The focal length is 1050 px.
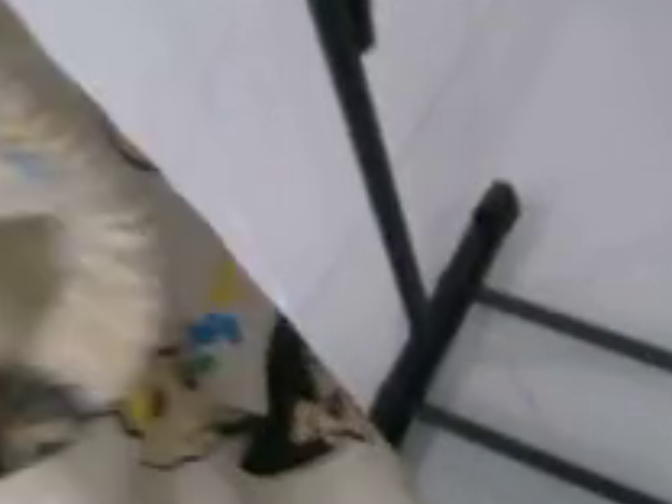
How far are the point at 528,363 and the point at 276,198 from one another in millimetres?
360

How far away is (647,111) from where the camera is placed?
1216 millimetres

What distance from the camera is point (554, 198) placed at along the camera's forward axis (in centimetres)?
118.4

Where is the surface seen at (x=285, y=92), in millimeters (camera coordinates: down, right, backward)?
(-203, -65, -1333)

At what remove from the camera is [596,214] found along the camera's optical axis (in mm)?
1165

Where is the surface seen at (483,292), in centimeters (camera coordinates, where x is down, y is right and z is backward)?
(4.3, 15.5, -113.5)

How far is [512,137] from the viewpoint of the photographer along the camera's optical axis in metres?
1.236

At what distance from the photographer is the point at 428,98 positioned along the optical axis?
1.286 meters

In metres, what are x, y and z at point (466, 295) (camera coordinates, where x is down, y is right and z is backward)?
(0.046, 0.136, -1.124)

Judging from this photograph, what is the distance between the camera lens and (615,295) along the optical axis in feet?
3.657

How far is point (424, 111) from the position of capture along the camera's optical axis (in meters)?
1.278

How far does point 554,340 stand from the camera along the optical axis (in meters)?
1.099

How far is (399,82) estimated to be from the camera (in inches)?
51.52
